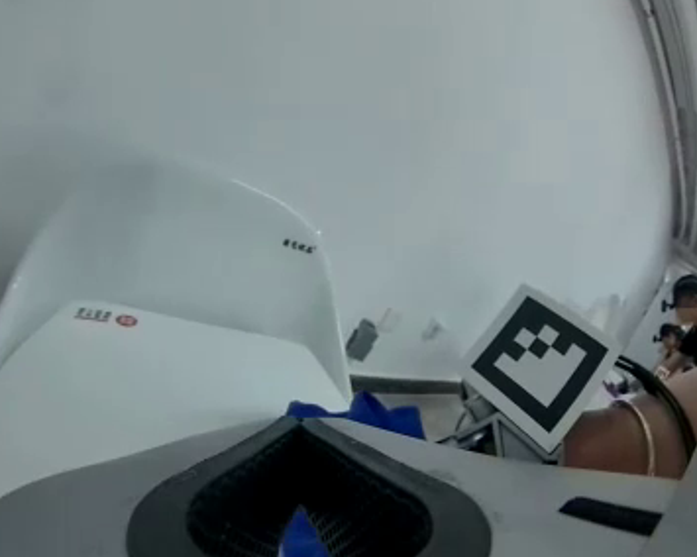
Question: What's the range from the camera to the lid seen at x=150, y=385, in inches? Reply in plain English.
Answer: Measured from the camera, the lid seen at x=150, y=385 is 8.4 in away.

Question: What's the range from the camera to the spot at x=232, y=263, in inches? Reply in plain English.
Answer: Measured from the camera, the spot at x=232, y=263 is 14.5 in away.

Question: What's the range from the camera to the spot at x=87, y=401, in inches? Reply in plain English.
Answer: Measured from the camera, the spot at x=87, y=401 is 6.5 in away.

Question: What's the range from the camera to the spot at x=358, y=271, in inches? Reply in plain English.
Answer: Measured from the camera, the spot at x=358, y=271 is 35.2 in away.

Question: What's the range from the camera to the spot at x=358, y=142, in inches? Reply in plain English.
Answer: Measured from the camera, the spot at x=358, y=142 is 28.0 in away.

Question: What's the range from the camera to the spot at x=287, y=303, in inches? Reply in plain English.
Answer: Measured from the camera, the spot at x=287, y=303 is 16.7 in away.

